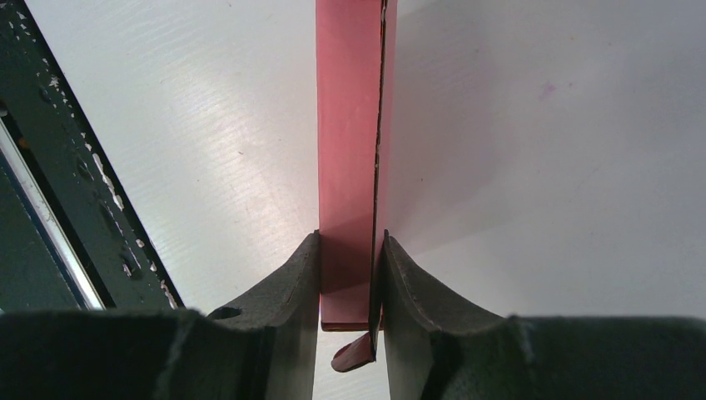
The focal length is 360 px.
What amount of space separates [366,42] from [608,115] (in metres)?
0.155

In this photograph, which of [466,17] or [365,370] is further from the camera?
[365,370]

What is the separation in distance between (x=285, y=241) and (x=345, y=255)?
0.323ft

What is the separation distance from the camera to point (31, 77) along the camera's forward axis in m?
0.223

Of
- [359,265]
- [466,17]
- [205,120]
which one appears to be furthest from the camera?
[205,120]

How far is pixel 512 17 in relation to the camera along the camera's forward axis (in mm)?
193

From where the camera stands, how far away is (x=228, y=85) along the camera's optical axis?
8.41 inches

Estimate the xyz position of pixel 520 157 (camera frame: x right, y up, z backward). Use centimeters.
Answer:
(9.3, 2.4, -20.3)

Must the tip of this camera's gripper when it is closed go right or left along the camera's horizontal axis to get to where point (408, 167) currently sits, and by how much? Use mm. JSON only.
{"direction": "right", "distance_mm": 32}

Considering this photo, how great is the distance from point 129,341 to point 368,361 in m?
0.100

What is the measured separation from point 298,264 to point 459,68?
15.1 centimetres

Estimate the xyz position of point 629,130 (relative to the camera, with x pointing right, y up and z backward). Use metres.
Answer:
(0.150, 0.038, -0.195)

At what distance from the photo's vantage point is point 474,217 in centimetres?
21.0

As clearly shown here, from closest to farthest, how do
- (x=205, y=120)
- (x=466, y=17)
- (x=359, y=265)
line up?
(x=359, y=265)
(x=466, y=17)
(x=205, y=120)

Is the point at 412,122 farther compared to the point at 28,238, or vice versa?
the point at 28,238

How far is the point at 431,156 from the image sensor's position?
0.681 ft

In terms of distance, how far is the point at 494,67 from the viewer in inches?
7.77

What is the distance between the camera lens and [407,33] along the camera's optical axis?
0.199 metres

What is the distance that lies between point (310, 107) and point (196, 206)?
0.096 meters

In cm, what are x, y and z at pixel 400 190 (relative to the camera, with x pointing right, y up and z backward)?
(2.6, 0.6, -21.2)

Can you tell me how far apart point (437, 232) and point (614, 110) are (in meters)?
0.117

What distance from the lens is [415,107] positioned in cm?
20.5

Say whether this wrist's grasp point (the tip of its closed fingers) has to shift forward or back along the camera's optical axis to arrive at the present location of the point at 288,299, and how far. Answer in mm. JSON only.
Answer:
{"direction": "back", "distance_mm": 68}

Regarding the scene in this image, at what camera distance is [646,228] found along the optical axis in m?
0.201

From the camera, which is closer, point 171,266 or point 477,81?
point 477,81

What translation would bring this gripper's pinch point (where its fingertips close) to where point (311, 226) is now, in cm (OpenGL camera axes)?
(-2.6, 0.1, -7.1)

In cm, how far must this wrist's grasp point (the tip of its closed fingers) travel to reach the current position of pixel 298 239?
8.1
